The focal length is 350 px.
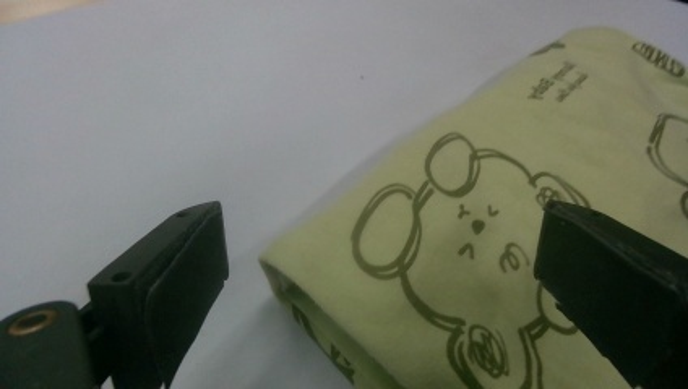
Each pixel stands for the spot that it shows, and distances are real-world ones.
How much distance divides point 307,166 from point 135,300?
0.118m

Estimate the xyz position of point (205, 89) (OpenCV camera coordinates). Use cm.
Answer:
(-7.9, -6.0, 20.0)

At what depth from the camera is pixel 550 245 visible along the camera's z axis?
86 mm

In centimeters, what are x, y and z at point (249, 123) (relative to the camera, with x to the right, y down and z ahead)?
(-5.0, -3.7, 18.6)

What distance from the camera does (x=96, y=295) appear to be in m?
0.058

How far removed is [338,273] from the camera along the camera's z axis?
0.101 metres

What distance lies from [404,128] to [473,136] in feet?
0.182

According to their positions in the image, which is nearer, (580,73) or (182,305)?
(182,305)

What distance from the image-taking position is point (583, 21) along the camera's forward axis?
30.1 cm

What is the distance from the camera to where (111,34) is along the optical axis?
0.226 meters

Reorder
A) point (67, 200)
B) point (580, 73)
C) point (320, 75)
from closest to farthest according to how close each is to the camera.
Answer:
point (67, 200) → point (580, 73) → point (320, 75)

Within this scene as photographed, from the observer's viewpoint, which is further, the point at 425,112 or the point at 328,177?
the point at 425,112

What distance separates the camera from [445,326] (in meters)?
0.099

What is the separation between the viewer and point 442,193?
0.399 ft

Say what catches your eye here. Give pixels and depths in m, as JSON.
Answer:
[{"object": "cloth", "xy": [502, 201], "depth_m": 0.127}]

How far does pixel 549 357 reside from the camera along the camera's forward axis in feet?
0.339

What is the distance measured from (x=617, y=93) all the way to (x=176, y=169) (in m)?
0.220

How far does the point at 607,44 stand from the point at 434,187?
17.2 centimetres
